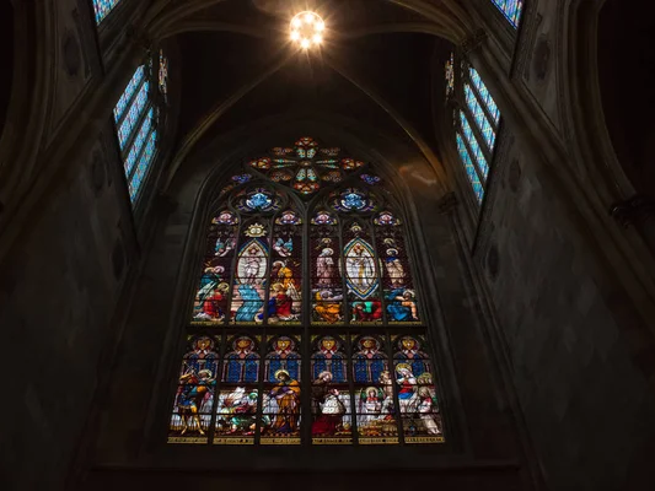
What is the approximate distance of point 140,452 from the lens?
7.93 m

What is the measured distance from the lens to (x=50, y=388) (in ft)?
23.2

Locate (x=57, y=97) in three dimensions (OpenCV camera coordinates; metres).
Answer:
(-3.09, -1.69, 7.39)

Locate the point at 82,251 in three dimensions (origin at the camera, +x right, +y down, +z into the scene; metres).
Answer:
(-3.05, 0.07, 8.09)

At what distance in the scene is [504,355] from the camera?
9.01 metres

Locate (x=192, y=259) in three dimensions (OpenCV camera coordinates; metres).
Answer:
(-2.32, 0.24, 11.17)

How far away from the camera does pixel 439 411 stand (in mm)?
8821

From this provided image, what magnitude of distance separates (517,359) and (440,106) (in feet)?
23.3

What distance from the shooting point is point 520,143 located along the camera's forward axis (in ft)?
26.3

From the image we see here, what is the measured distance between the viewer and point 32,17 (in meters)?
6.76

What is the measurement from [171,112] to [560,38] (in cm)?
867

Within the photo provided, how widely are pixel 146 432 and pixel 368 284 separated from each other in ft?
14.4

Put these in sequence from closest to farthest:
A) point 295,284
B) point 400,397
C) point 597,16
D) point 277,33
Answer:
point 597,16 < point 400,397 < point 295,284 < point 277,33

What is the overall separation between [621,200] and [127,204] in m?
6.99

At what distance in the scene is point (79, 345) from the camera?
7.97 meters

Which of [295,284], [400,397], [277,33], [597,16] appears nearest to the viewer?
[597,16]

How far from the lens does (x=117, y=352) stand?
9146 mm

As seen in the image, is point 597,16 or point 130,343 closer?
point 597,16

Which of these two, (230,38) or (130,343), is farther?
(230,38)

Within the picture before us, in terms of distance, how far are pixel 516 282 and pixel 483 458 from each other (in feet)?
7.58

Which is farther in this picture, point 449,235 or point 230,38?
point 230,38

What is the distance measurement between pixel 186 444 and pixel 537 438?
433cm

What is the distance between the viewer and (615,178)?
6.48 metres
